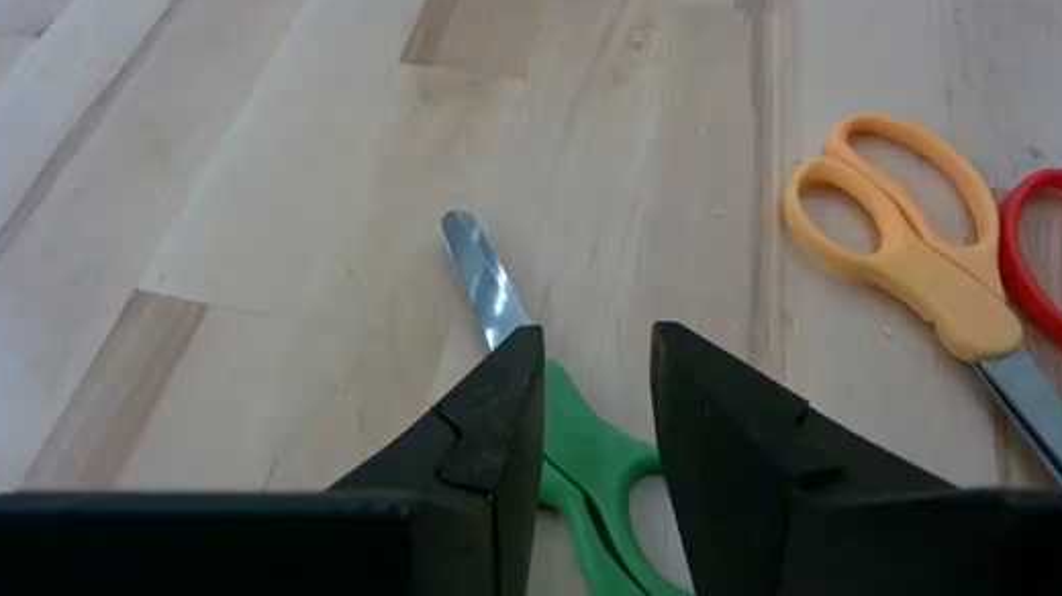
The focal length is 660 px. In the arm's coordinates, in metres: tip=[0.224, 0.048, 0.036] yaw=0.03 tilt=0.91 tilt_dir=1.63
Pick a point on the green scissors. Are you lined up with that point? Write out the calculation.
Green scissors: at (597, 464)
Where the gripper would land if it went straight down: (589, 433)
Offset right in the image: about 0.001 m
Offset up in the image: about -0.006 m
Image right, in the arm's axes = (cos(yaw), sin(yaw)) = (cos(0.03), sin(0.03)) = (1.000, 0.030)
Image up, in the arm's axes = (-sin(yaw), cos(yaw)) = (-0.030, 1.000)
Move = offset right * image right + offset up * image up = 0.001 * (1.000, 0.030) + (-0.006) * (-0.030, 1.000) = (0.001, -0.006) m
Target = tip + move = (0.224, 0.048) + (0.001, -0.006) = (0.225, 0.042) m
Distance to move = sqrt(0.001^2 + (-0.006)^2) = 0.006 m
Lined up (within 0.02 m)? 0.006 < 0.02, so yes
